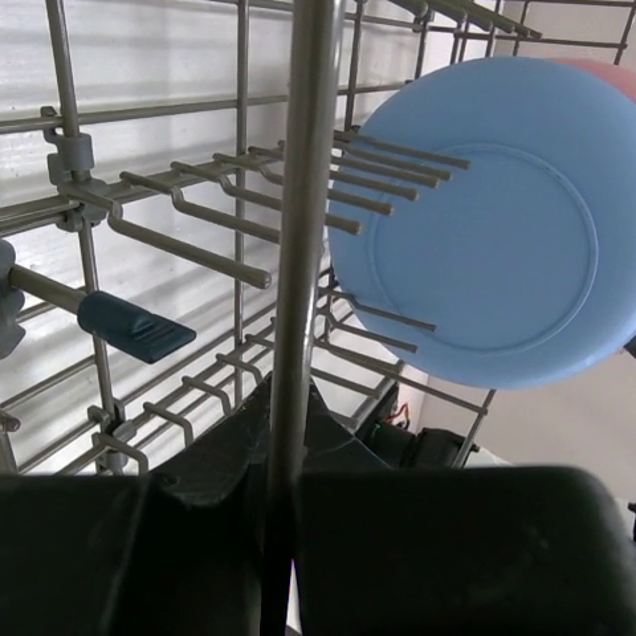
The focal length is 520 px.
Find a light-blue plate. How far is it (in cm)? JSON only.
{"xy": [538, 259], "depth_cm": 27.9}
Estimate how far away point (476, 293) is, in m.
0.30
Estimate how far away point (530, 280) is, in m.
0.28
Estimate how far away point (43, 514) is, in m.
0.03
